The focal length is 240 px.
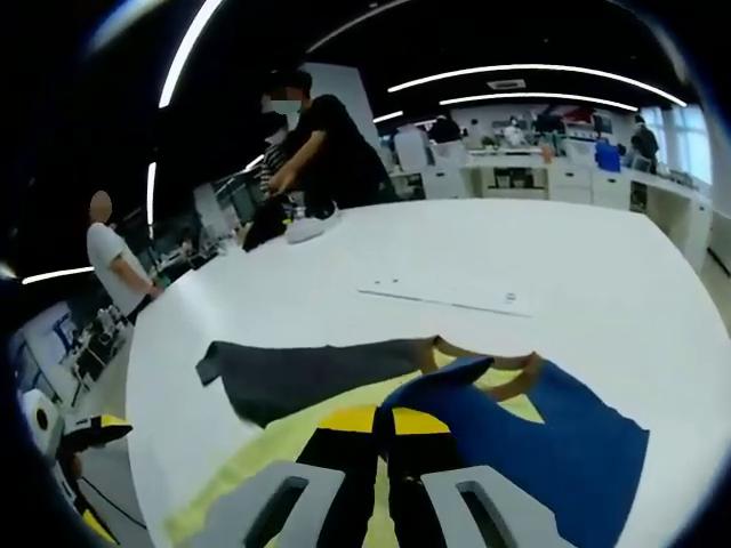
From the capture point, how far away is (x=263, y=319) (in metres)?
0.449

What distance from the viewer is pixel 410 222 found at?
27.72 inches

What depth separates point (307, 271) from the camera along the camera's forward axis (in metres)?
0.589

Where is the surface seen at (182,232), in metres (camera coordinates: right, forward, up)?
(-3.725, 3.405, 1.139)

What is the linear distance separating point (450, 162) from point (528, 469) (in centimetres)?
222.1

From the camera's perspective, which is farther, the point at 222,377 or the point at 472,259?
the point at 472,259

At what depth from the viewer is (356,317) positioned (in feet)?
1.219

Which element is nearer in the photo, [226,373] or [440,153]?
[226,373]

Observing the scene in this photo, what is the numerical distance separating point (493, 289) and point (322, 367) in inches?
10.55

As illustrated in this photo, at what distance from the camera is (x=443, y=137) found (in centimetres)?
365.7

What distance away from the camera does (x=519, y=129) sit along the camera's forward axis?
3264 mm

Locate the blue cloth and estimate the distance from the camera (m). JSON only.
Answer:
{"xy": [548, 458], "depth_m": 0.116}

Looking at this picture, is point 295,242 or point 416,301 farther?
point 295,242

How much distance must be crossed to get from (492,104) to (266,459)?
5.463 m

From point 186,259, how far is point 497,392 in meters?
5.090

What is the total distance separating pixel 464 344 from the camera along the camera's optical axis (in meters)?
0.269

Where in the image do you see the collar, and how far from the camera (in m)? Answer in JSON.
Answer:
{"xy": [521, 381], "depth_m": 0.195}

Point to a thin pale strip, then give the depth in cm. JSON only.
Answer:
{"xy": [446, 296], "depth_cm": 35.5}

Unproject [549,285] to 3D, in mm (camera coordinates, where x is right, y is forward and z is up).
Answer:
(260, 300, 9)

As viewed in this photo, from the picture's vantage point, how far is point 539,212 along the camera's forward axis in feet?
1.753
